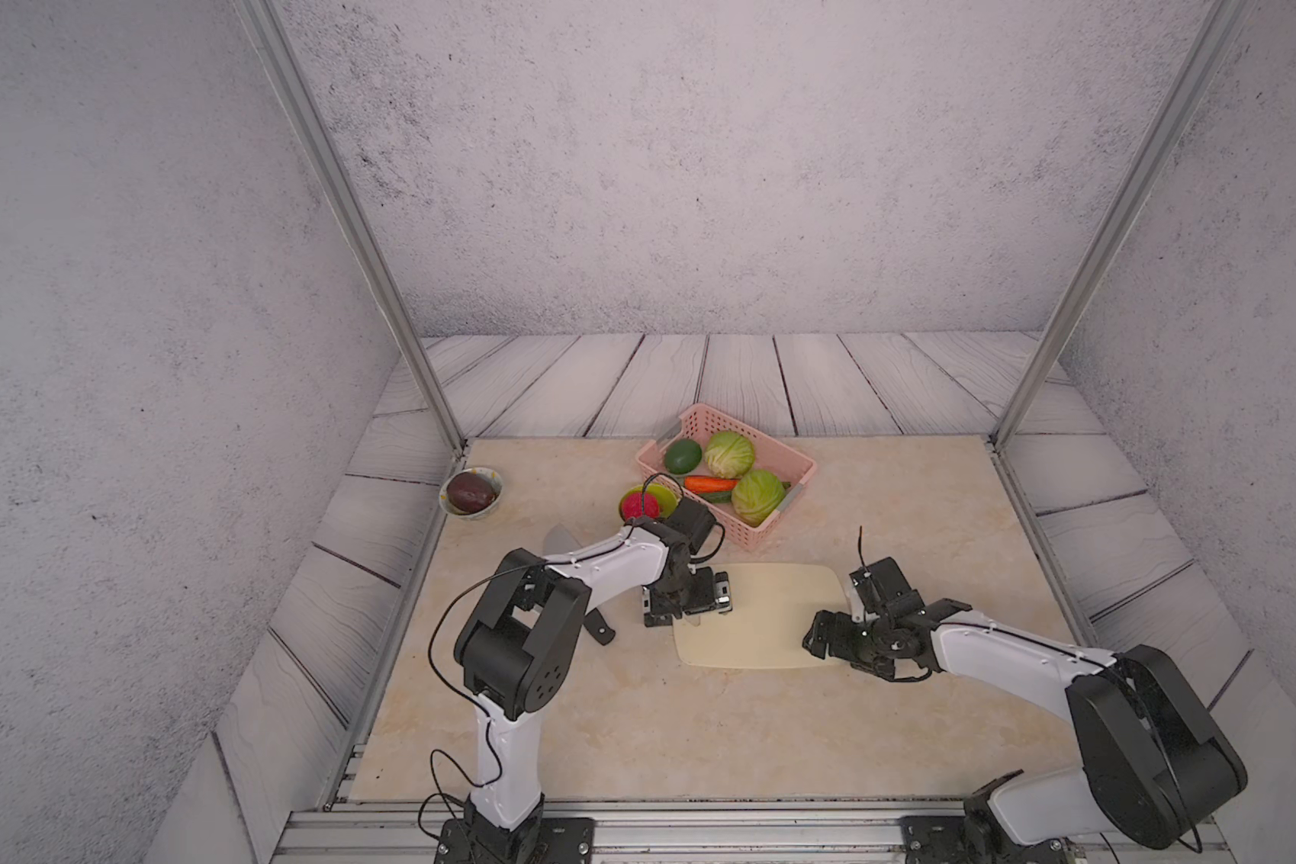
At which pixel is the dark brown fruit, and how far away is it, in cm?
(468, 491), 106.5 cm
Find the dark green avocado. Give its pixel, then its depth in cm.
(682, 455), 115.0 cm
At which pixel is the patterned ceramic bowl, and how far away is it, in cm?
(493, 476), 111.8 cm
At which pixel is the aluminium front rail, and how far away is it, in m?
(749, 852), 0.756 m
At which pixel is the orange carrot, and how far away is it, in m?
(696, 483), 1.120 m
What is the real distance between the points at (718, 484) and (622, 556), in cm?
50.6
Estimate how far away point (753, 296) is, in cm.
102.2
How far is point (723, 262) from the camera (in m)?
0.976
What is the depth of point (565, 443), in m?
1.243
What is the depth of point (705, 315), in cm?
104.8
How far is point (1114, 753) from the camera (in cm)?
43.9
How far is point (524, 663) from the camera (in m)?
0.514
